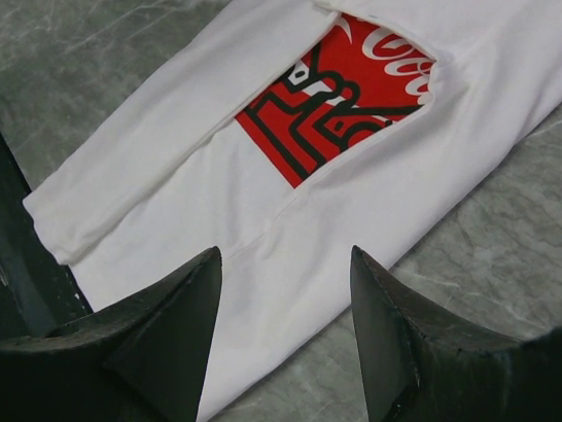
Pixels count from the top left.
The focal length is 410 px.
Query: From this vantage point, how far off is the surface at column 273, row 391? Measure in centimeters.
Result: Roughly 31.6cm from the viewpoint.
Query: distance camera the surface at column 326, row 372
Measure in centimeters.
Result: Somewhere near 30.5cm.
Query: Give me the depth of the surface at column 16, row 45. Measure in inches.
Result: About 19.4in from the camera.
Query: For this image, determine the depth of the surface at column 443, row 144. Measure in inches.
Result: Its depth is about 11.8in.
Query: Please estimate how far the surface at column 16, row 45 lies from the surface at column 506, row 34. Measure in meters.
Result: Close to 0.531m.
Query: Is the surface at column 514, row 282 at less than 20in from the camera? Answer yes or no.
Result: yes
